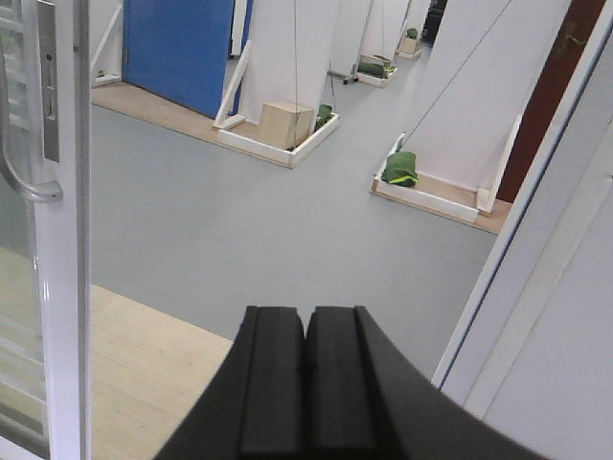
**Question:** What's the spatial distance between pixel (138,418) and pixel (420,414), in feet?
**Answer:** about 4.5 feet

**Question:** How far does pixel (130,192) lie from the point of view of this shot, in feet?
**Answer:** about 7.6 feet

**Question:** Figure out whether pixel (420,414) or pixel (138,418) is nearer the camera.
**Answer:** pixel (420,414)

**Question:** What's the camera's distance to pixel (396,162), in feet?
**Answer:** about 9.7 feet

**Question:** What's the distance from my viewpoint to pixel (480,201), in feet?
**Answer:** about 10.0 feet

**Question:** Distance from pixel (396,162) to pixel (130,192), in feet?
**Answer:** about 5.1 feet

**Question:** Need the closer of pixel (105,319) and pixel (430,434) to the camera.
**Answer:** pixel (430,434)

